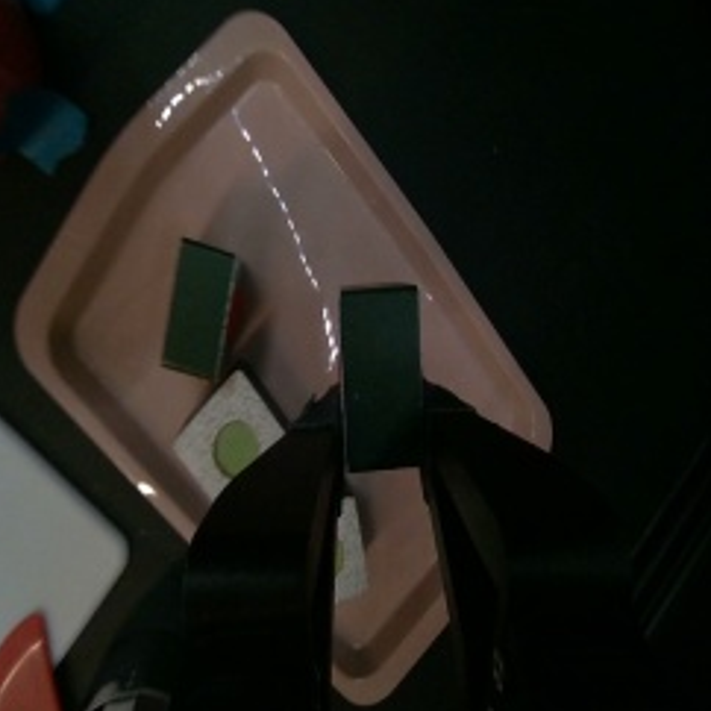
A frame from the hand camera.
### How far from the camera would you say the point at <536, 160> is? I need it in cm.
around 22.6cm

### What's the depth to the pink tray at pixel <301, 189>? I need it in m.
around 0.202m

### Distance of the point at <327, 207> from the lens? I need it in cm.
around 20.5cm

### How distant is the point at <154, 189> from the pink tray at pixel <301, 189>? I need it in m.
around 0.061m

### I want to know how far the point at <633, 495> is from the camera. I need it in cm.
around 25.6cm

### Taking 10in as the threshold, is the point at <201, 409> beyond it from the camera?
no

